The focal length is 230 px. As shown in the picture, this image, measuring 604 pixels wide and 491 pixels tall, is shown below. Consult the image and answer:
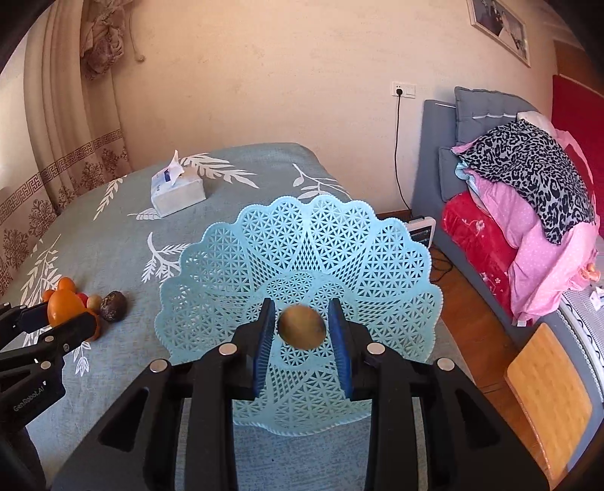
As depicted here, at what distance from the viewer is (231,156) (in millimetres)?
506

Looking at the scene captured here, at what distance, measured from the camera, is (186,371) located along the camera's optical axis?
0.230ft

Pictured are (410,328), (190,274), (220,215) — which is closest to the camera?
(410,328)

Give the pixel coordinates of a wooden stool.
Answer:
(547,378)

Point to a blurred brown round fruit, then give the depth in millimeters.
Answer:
(302, 327), 110 millimeters

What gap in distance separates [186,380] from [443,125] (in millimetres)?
1569

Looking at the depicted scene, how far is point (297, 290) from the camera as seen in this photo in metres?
0.219

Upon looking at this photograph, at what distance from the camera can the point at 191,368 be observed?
72 mm

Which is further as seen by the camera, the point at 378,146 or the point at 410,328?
the point at 378,146

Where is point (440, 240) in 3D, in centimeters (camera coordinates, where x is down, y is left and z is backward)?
(-5.0, -87.8, -125.3)

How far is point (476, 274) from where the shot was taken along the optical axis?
100.0 centimetres

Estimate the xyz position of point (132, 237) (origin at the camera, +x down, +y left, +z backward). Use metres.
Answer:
(-0.018, 0.276, -0.312)

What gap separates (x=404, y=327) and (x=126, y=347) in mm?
258

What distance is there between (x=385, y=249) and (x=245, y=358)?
0.163 metres

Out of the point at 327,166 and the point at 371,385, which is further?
the point at 327,166

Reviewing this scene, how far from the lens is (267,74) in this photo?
870 mm

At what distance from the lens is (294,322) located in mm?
111

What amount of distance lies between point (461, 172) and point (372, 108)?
0.614 meters

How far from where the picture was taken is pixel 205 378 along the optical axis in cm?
6.0
